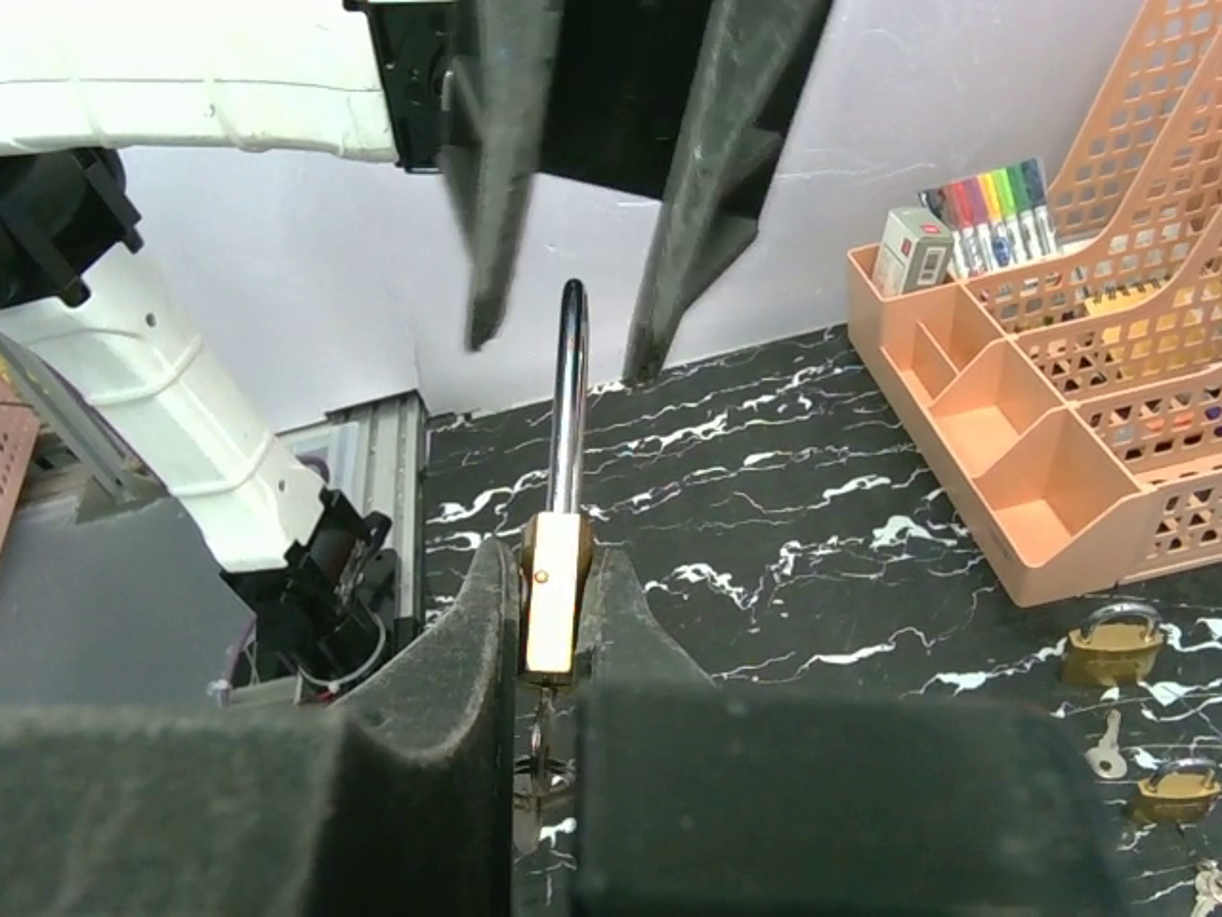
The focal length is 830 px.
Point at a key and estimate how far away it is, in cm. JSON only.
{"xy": [1106, 746], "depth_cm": 46.1}
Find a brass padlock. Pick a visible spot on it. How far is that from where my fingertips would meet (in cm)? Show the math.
Where the fingertips would meet: pixel (561, 565), depth ≈ 14.9 cm
Brass padlock: pixel (1112, 648), depth ≈ 46.2 cm
Ahead = object depth - fingertip depth = 46.2 - 14.9 = 31.3 cm
Right of the fingertips ≈ 29.3 cm
Down from the fingertips ≈ 8.4 cm
Total distance = √(ahead² + right² + down²) = √(31.3² + 29.3² + 8.4²) = 43.7 cm
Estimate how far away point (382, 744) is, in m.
0.040
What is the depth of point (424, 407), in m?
0.842
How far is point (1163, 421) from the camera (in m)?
0.564
